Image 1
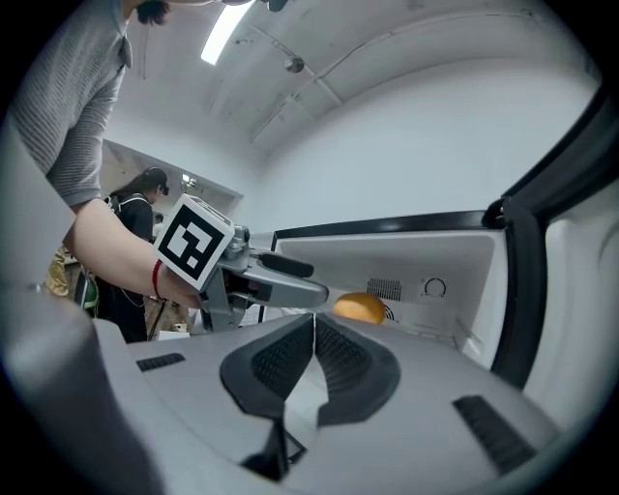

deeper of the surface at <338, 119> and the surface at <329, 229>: The surface at <338, 119>
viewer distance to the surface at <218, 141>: 6.2 feet
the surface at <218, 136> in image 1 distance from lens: 6.2 feet
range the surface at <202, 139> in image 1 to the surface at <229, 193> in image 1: 3.3 feet
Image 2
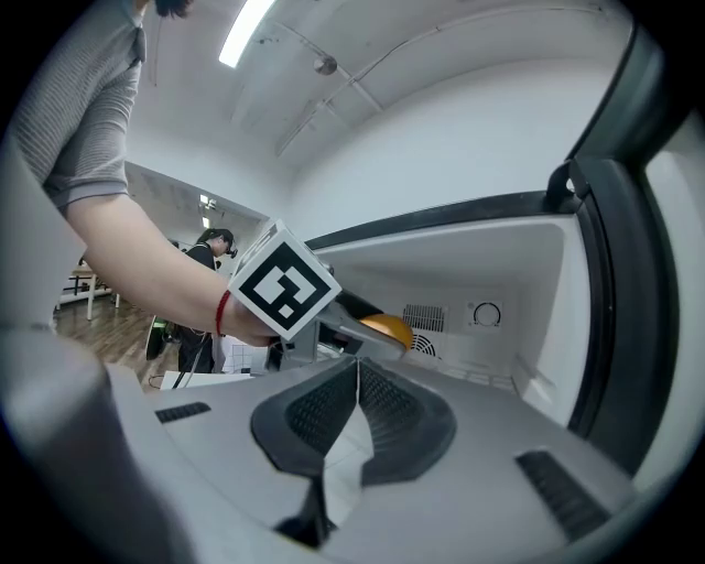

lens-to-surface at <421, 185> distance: 3.1 feet
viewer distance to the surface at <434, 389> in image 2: 0.2 feet
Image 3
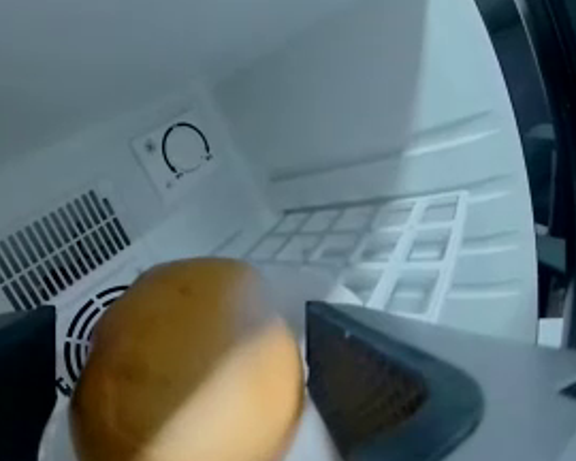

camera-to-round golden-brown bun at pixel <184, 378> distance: 0.2 feet
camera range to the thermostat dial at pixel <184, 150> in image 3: 0.8 feet
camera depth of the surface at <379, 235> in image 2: 0.6 feet
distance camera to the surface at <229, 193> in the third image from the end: 7.2 feet
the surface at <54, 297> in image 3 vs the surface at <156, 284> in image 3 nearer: The surface at <156, 284> in image 3
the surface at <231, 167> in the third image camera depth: 0.9 feet
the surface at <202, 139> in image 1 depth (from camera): 5.6 feet
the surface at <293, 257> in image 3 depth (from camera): 0.9 feet
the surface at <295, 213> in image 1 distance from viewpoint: 5.0 feet
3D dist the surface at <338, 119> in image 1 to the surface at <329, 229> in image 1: 6.2 feet
